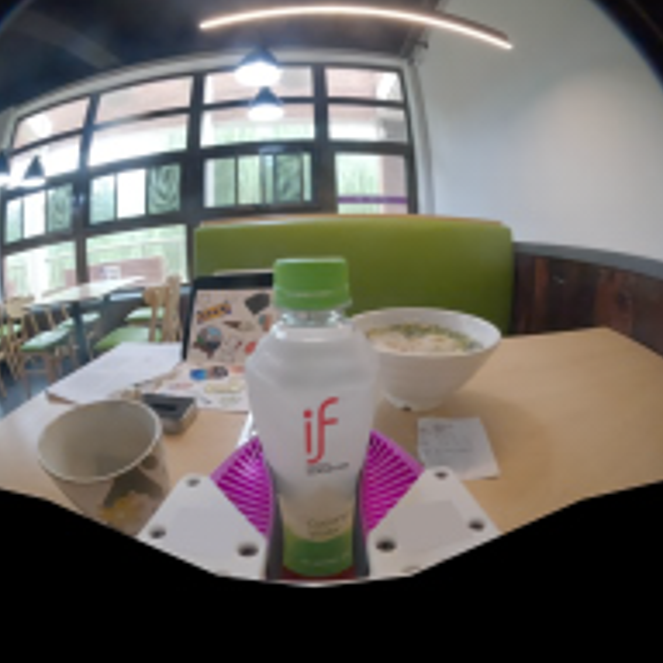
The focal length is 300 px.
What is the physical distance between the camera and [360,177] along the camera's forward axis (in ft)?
9.220

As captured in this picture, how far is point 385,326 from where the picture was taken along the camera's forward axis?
1.434 feet

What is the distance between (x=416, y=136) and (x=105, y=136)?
3.435m

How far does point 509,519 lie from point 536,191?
153.8 cm

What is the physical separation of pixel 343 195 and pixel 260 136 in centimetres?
107.0

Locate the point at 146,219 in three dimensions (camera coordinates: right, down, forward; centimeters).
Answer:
(-189.7, -113.8, 253.4)

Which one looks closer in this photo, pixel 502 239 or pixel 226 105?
pixel 502 239

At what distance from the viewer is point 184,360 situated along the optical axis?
1.668 feet

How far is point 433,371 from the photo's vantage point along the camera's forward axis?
28.1 centimetres

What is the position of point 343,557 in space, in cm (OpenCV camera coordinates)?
(1.0, 13.8, 14.4)

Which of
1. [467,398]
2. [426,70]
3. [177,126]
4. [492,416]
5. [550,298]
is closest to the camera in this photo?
[492,416]

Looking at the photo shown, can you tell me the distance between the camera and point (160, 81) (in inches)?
79.67

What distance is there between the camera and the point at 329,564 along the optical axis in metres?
0.141

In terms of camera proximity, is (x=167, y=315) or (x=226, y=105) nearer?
(x=167, y=315)

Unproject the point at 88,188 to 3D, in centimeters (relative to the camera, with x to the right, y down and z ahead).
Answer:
(-261.9, -151.1, 215.4)

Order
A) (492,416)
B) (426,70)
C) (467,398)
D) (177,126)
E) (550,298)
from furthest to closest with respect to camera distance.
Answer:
(177,126), (426,70), (550,298), (467,398), (492,416)

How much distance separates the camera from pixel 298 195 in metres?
2.780

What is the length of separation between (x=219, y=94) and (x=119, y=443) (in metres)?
3.476

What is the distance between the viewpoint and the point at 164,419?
11.84 inches

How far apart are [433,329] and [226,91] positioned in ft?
11.117

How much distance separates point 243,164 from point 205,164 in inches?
15.79

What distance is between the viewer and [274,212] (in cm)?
279.8

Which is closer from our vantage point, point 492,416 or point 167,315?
point 492,416
